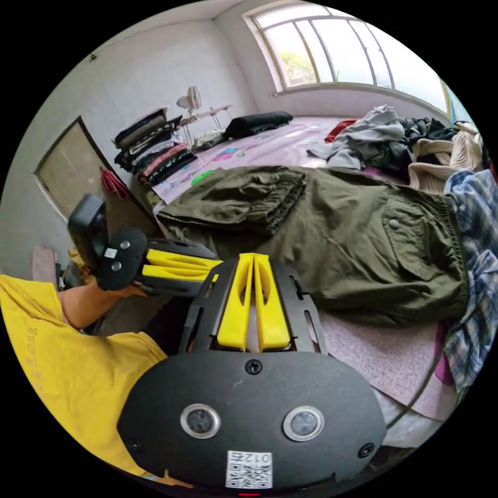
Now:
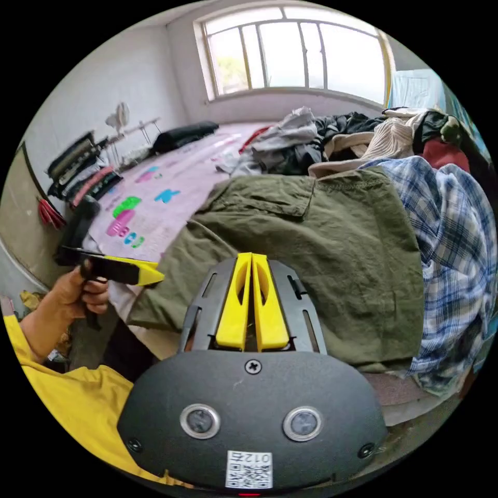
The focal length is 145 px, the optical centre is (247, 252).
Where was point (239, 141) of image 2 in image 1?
[320, 132]
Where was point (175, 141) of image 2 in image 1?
[250, 128]
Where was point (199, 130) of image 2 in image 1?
[274, 119]
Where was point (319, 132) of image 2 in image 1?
[405, 132]
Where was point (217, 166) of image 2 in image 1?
[308, 151]
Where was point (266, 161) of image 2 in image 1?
[363, 151]
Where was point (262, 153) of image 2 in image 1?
[358, 143]
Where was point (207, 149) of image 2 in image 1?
[287, 136]
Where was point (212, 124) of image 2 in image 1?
[287, 115]
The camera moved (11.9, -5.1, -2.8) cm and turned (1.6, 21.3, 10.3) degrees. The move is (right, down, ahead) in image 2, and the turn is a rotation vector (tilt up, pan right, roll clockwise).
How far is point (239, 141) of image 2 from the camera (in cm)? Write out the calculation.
Match in image 1: (320, 132)
Lens distortion: too large to triangulate
Depth ≈ 94.4 cm
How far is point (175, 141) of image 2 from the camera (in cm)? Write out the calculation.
Match in image 1: (250, 128)
Lens distortion: too large to triangulate
Depth ≈ 108.5 cm
